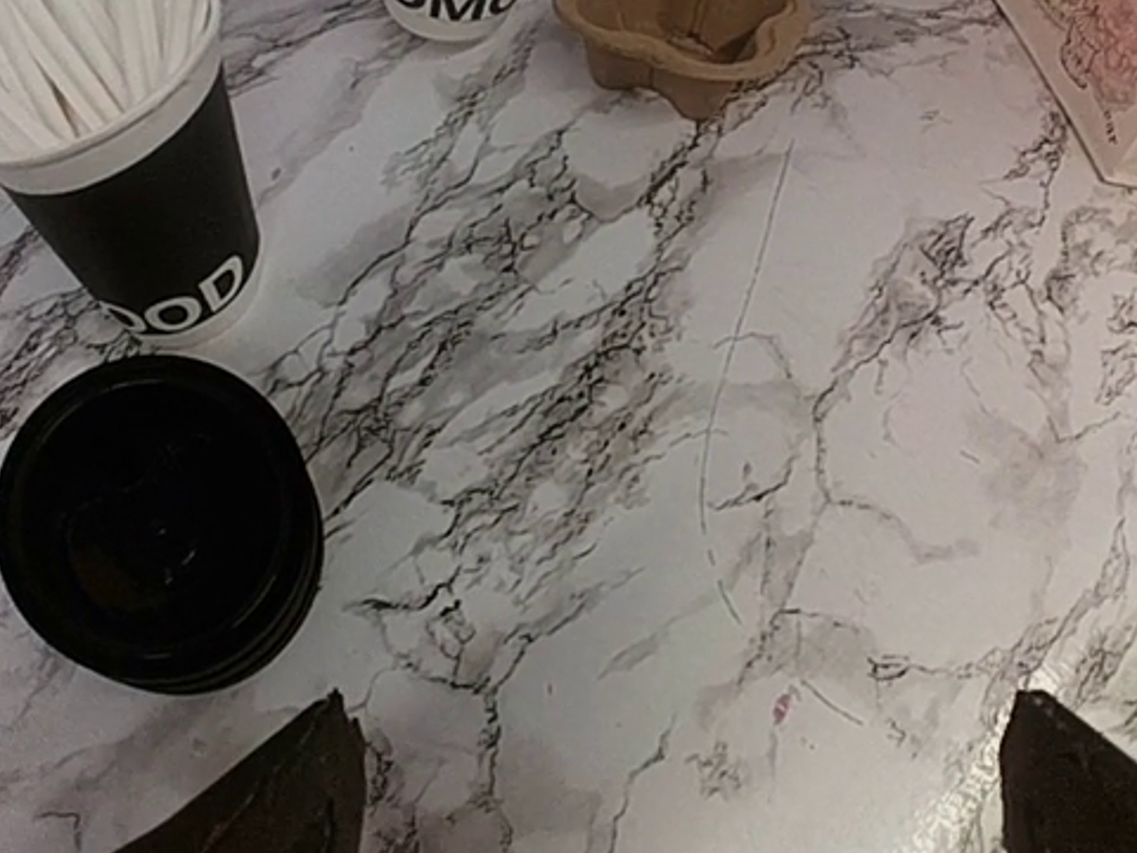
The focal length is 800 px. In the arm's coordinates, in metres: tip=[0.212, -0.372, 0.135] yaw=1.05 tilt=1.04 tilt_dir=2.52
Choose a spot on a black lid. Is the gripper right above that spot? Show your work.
Black lid: at (155, 498)
Where the gripper would land: (606, 787)
Error right in the image ≈ -0.131 m
Error up in the image ≈ 0.061 m
Image right, in the arm's axes = (cos(yaw), sin(yaw)) = (cos(1.05), sin(1.05)) = (0.498, 0.867)
Image up, in the arm's axes = (-sin(yaw), cos(yaw)) = (-0.867, 0.498)
Move = error right · image right + error up · image up = -0.131 · (0.498, 0.867) + 0.061 · (-0.867, 0.498) = (-0.118, -0.083) m
New position = tip + move = (0.212, -0.372) + (-0.118, -0.083) = (0.094, -0.455) m
Distance to move = √((-0.118)² + (-0.083)²) = 0.144 m
Lined up (within 0.02 m)? 0.144 ≥ 0.02, so no
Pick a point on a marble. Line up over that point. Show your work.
Marble: at (804, 425)
Where the gripper would land: (606, 787)
Error right in the image ≈ 0.064 m
Error up in the image ≈ 0.118 m
Image right, in the arm's axes = (cos(yaw), sin(yaw)) = (cos(1.05), sin(1.05)) = (0.498, 0.867)
Image up, in the arm's axes = (-sin(yaw), cos(yaw)) = (-0.867, 0.498)
Move = error right · image right + error up · image up = 0.064 · (0.498, 0.867) + 0.118 · (-0.867, 0.498) = (-0.070, 0.114) m
New position = tip + move = (0.212, -0.372) + (-0.070, 0.114) = (0.142, -0.258) m
Distance to move = √((-0.070)² + 0.114²) = 0.134 m
Lined up to begin with (within 0.02 m)? 0.134 ≥ 0.02, so no
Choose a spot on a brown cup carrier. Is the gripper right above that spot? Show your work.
Brown cup carrier: at (692, 13)
Where the gripper would land: (606, 787)
Error right in the image ≈ 0.028 m
Error up in the image ≈ 0.329 m
Image right, in the arm's axes = (cos(yaw), sin(yaw)) = (cos(1.05), sin(1.05)) = (0.498, 0.867)
Image up, in the arm's axes = (-sin(yaw), cos(yaw)) = (-0.867, 0.498)
Move = error right · image right + error up · image up = 0.028 · (0.498, 0.867) + 0.329 · (-0.867, 0.498) = (-0.271, 0.188) m
New position = tip + move = (0.212, -0.372) + (-0.271, 0.188) = (-0.059, -0.184) m
Distance to move = √((-0.271)² + 0.188²) = 0.330 m
Lined up (within 0.02 m)? 0.330 ≥ 0.02, so no
